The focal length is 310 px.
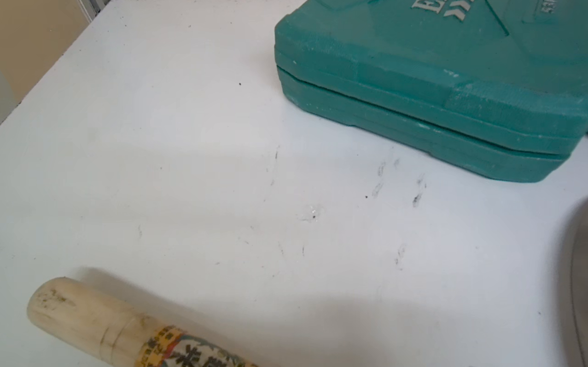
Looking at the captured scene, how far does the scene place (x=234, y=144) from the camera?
0.227m

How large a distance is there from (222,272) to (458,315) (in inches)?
4.83

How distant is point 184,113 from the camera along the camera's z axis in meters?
0.253

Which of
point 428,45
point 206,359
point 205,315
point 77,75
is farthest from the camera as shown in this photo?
point 77,75

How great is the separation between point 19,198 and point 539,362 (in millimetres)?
312

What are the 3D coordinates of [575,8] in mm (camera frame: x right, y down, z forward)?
(177, -102, 195)

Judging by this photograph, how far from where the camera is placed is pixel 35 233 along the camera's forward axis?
195 millimetres

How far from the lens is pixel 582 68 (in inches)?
6.27

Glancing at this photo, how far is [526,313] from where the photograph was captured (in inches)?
5.51

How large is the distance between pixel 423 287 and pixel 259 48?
245 millimetres

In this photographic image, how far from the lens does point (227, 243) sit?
178mm

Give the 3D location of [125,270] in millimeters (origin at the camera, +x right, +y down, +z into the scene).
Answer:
(-93, 46, 173)

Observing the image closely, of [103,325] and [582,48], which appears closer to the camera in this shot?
[103,325]

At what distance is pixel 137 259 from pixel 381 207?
14.4 cm

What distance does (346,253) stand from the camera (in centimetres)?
16.8

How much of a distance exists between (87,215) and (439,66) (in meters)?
0.225

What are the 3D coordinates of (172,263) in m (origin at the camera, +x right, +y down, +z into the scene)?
(-0.067, 0.043, 0.173)

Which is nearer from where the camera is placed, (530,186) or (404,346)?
(404,346)

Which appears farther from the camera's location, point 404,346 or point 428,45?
point 428,45

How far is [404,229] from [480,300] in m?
0.050

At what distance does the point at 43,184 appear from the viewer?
22.0cm

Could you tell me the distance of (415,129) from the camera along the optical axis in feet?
0.636

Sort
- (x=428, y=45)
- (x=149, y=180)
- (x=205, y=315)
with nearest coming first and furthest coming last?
(x=205, y=315) → (x=428, y=45) → (x=149, y=180)
